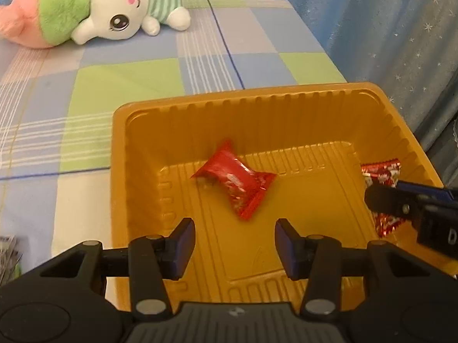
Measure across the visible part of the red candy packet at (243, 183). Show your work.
Real span: about 5.9 cm
Endpoints: (212, 156), (262, 199)
Span in the image = sqrt((262 - 212)^2 + (199 - 156)^2) = 66 px
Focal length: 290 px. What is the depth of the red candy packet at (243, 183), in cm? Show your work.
Depth = focal length * real span / span in the image = 290 * 5.9 / 66 = 25.9 cm
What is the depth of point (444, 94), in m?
0.974
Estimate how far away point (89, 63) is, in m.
0.368
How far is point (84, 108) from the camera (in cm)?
31.6
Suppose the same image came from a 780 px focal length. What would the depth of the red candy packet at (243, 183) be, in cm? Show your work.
Depth = focal length * real span / span in the image = 780 * 5.9 / 66 = 69.7 cm
